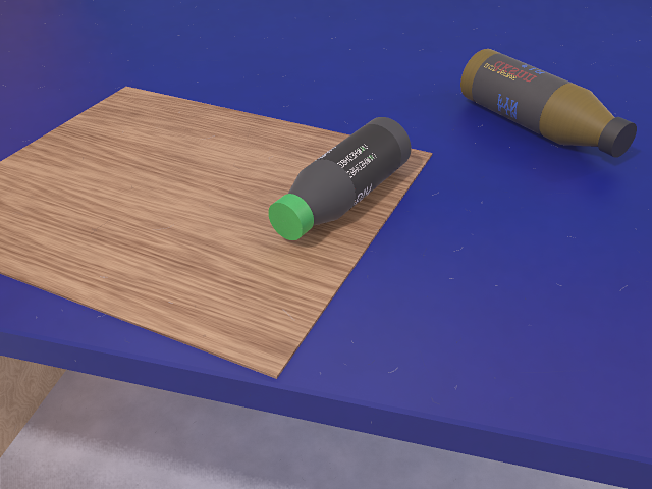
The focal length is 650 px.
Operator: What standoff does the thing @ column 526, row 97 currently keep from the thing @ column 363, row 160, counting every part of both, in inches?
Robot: 4.8 inches
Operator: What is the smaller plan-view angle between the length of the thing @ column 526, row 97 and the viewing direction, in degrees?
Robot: 34°
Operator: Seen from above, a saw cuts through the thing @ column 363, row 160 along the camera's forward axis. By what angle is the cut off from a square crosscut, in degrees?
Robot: 54°
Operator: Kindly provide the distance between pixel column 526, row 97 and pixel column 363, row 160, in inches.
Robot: 7.2 inches
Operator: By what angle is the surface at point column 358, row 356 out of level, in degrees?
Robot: 0°
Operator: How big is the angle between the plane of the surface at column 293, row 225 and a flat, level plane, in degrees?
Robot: 90°
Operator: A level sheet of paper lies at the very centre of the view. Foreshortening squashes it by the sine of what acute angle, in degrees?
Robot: 38°
